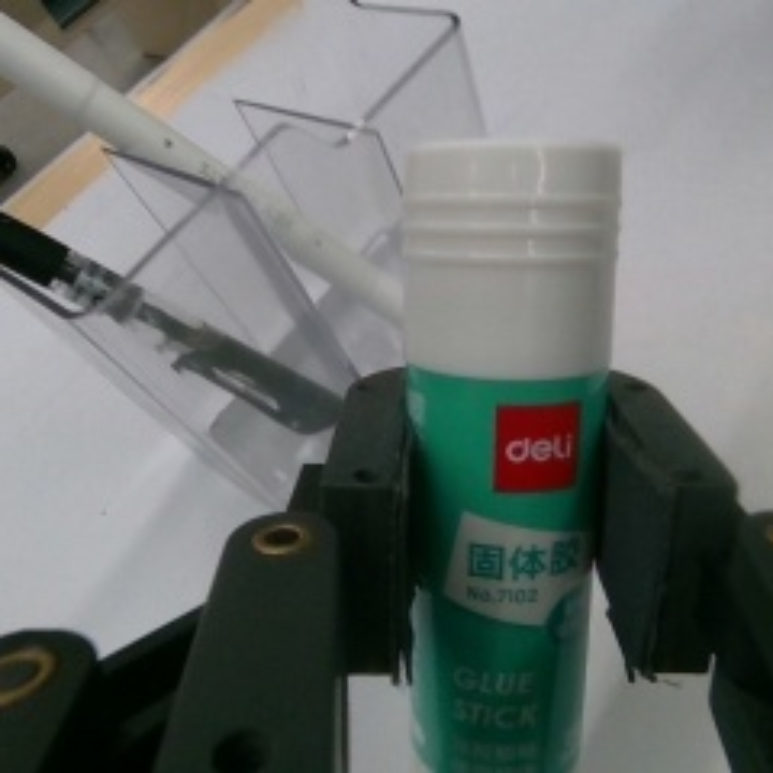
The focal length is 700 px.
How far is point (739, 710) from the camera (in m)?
0.068
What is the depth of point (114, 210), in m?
0.350
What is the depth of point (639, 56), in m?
0.295
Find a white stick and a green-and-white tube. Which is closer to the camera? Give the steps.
White stick: pixel (17, 56), depth ≈ 15.9 cm
Green-and-white tube: pixel (510, 201), depth ≈ 7.6 cm
Depths: 7.6 < 15.9
Closer: green-and-white tube
